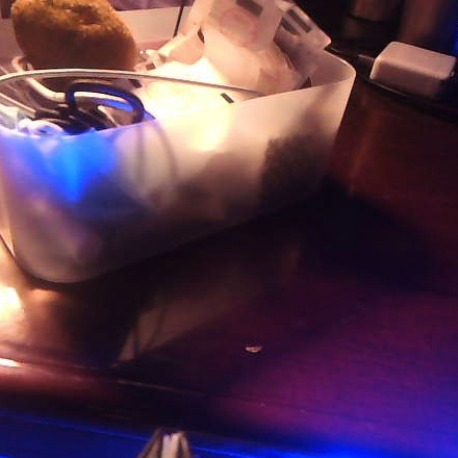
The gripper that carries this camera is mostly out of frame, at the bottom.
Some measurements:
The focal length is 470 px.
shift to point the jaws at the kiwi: left by 6.9 centimeters and up by 5.9 centimeters
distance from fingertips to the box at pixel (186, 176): 16.9 centimeters
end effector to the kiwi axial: 21.4 centimeters
